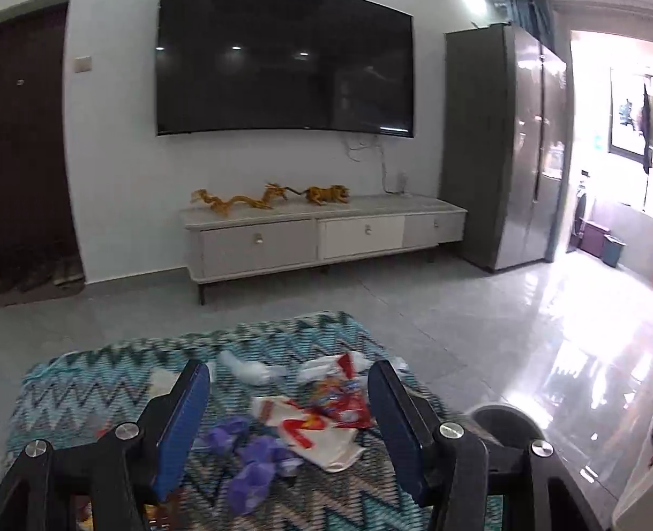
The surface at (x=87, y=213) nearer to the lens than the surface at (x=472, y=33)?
Yes
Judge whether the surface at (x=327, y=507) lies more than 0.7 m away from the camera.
No
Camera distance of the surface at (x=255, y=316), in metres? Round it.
1.4
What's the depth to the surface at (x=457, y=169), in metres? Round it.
2.2
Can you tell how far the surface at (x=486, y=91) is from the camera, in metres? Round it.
1.8
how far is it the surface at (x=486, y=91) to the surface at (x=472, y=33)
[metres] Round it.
0.5
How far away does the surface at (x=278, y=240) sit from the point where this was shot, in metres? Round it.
1.6
